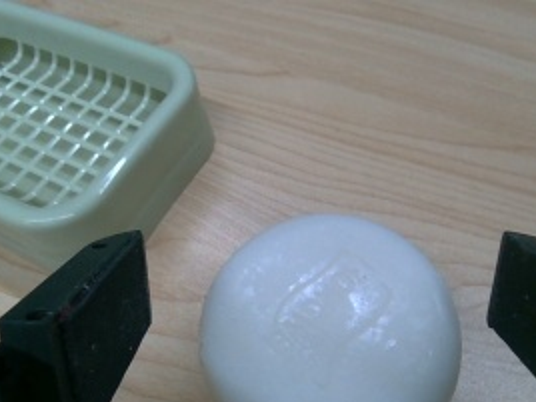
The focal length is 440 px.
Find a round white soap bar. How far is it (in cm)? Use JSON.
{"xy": [333, 335], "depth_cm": 10.1}
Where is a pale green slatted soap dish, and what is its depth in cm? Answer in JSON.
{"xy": [35, 125], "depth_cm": 16.6}
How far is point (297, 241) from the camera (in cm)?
11.4
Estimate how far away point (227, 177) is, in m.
0.172
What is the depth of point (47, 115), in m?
0.172
